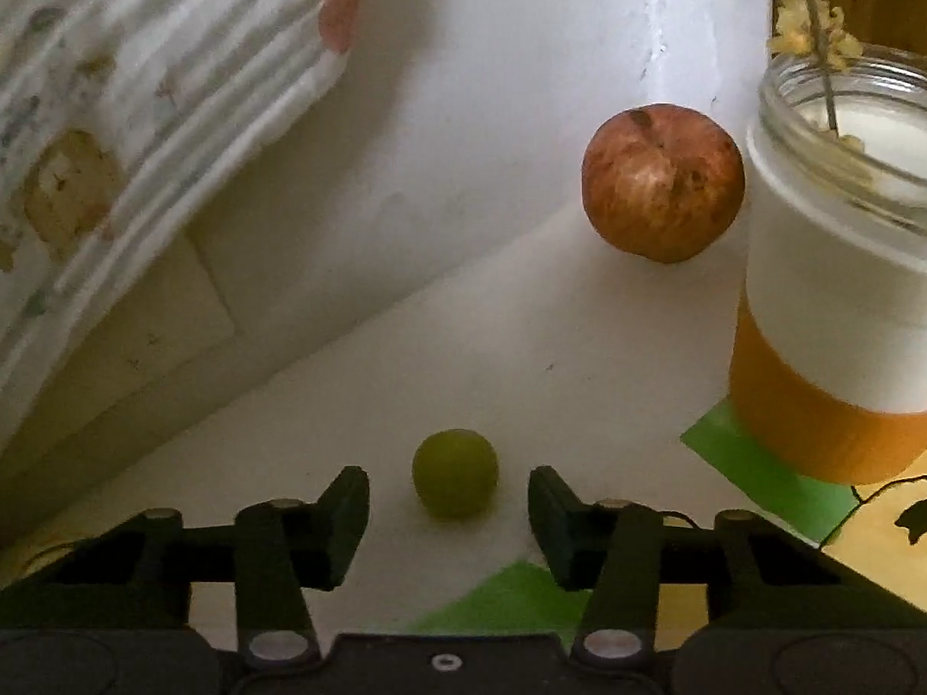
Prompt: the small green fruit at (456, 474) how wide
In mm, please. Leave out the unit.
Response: 26

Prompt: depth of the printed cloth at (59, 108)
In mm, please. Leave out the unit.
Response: 110

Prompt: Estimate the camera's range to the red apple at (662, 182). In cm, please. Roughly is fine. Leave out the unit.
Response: 19

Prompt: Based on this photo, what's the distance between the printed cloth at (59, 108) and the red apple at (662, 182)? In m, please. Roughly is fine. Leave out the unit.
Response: 0.19

